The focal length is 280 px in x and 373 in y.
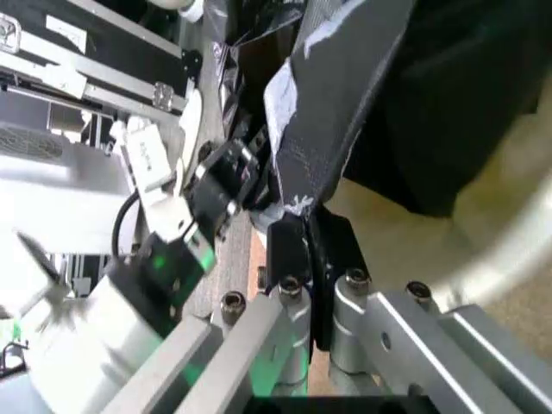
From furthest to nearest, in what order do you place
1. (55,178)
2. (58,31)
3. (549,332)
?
(55,178), (58,31), (549,332)

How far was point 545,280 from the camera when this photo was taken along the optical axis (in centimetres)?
36.4

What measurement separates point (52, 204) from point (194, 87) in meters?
0.813

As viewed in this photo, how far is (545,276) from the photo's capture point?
36.4 cm

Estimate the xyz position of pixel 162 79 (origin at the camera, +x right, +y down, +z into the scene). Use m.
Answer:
(-0.443, -0.383, 1.115)

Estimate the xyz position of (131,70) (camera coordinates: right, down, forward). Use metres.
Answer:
(-0.529, -0.383, 1.037)

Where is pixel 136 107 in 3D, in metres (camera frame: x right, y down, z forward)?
(-0.527, -0.290, 1.075)

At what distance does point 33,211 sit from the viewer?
1.268 meters

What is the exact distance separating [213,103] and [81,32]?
458 mm

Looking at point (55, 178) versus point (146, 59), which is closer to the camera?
point (146, 59)

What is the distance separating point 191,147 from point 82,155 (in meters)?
0.813

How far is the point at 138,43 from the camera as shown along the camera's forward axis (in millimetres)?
1036

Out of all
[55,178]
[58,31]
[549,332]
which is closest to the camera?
[549,332]

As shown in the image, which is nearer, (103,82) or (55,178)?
(103,82)

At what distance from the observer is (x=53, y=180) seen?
52.02 inches

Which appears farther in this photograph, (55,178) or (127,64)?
(55,178)

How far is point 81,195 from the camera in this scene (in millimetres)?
1378

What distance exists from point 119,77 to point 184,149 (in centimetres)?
33.1

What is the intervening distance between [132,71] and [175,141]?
343mm

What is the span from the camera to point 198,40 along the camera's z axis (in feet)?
3.915

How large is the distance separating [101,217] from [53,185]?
234mm

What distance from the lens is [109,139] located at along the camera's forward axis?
6.601 feet

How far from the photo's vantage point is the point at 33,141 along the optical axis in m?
1.407
